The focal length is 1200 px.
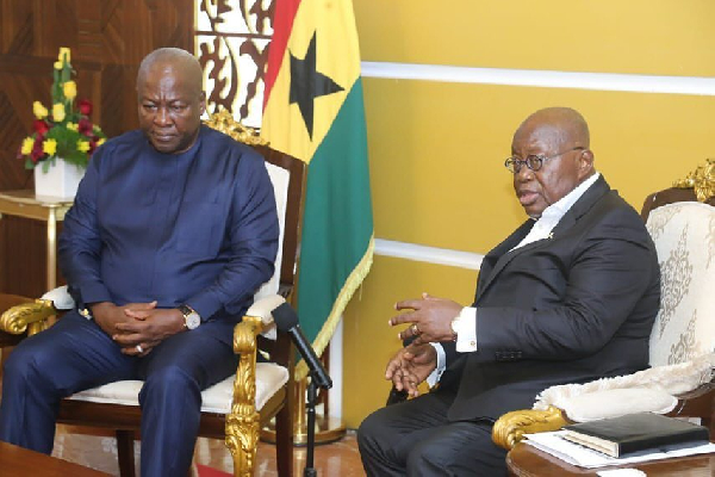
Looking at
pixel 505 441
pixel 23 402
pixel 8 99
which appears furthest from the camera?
pixel 8 99

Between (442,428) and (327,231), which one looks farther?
(327,231)

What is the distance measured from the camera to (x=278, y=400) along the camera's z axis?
396cm

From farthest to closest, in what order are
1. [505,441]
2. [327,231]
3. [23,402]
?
[327,231], [23,402], [505,441]

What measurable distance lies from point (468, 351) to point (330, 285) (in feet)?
5.74

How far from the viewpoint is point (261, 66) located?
544cm

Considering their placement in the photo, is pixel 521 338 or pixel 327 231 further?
pixel 327 231

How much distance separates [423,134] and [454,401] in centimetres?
166

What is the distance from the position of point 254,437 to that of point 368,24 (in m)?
1.96

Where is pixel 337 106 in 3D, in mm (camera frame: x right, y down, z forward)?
(-78, -519, 4719)

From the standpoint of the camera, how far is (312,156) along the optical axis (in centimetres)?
476

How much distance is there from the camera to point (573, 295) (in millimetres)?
3119

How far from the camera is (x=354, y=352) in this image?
5.15 meters

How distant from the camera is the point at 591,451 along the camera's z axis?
2598 millimetres

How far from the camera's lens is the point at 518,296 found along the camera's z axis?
3264mm

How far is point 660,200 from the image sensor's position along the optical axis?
11.5 ft

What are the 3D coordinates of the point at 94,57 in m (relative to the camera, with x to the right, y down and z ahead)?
(-1.35, -0.93, 6.16)

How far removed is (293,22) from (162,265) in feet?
4.33

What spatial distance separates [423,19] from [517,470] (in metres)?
2.57

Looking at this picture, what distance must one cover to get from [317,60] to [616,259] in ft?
6.42

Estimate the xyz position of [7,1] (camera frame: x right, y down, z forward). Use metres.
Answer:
(-1.89, -1.27, 6.45)

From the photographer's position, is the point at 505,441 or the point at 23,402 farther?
the point at 23,402

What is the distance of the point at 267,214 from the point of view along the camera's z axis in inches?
158
